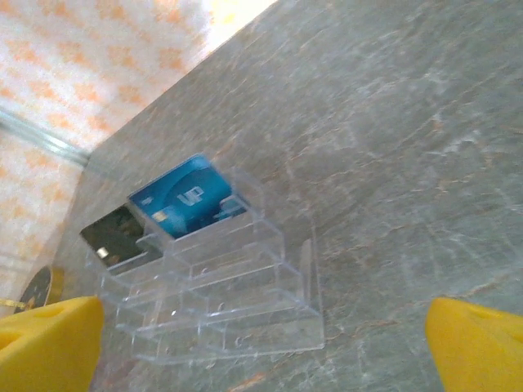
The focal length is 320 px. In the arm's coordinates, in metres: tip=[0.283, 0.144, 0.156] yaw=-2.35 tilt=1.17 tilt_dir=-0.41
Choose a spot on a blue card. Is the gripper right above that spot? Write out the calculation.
Blue card: at (185, 200)
Where the gripper would land: (424, 356)
Offset right in the picture: about -0.111 m
Offset up in the picture: about 0.104 m
Picture right, in the arm's axes = (cos(yaw), sin(yaw)) = (cos(-2.35), sin(-2.35)) = (-0.703, -0.711)
Picture up, in the arm's axes = (-sin(yaw), cos(yaw)) = (0.711, -0.703)
Move = offset right * picture right + offset up * picture up = -0.111 * (-0.703, -0.711) + 0.104 * (0.711, -0.703) = (0.152, 0.006) m
New position = tip + move = (0.283, 0.144) + (0.152, 0.006) = (0.435, 0.150) m
Distance to move = sqrt(0.152^2 + 0.006^2) = 0.152 m
Lined up (within 0.02 m)? 0.152 >= 0.02, so no
